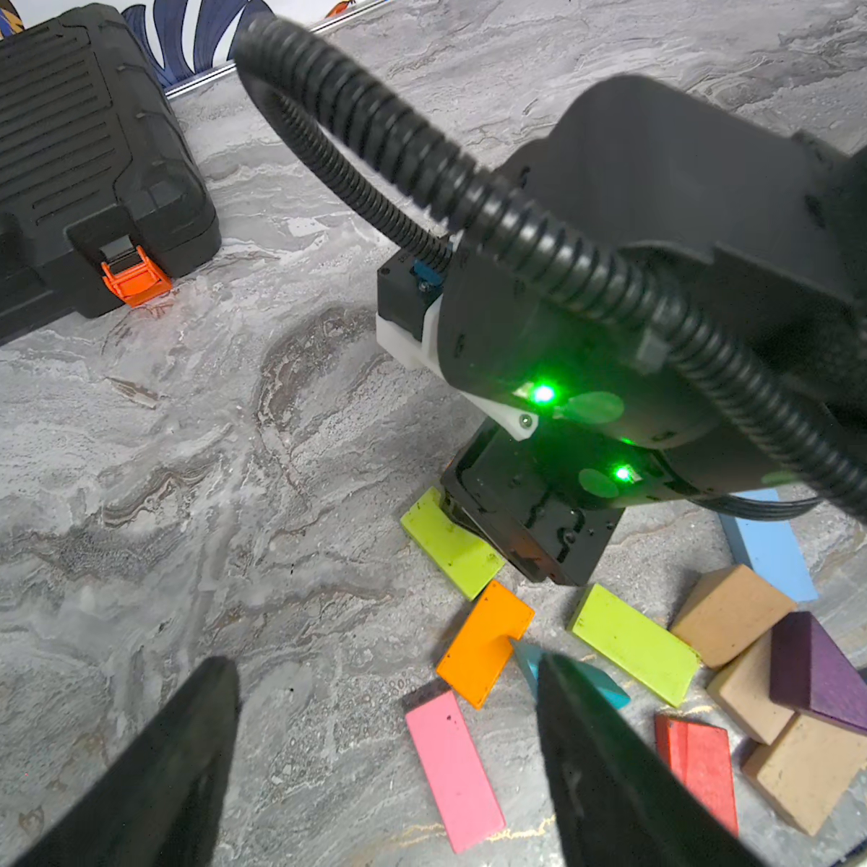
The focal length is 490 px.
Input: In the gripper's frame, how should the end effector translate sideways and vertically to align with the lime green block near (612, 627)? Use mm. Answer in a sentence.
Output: To center the lime green block near (612, 627) on the tool axis, the gripper moves 124 millimetres right and 133 millimetres down.
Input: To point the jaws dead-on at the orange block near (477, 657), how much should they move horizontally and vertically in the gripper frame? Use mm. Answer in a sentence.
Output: Aligning the claw with the orange block near (477, 657) in gripper coordinates takes 50 millimetres right and 146 millimetres down.
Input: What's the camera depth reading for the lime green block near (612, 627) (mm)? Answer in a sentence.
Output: The camera is 267 millimetres from the lime green block near (612, 627).
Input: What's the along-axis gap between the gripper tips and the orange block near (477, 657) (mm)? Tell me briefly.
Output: Approximately 118 millimetres.
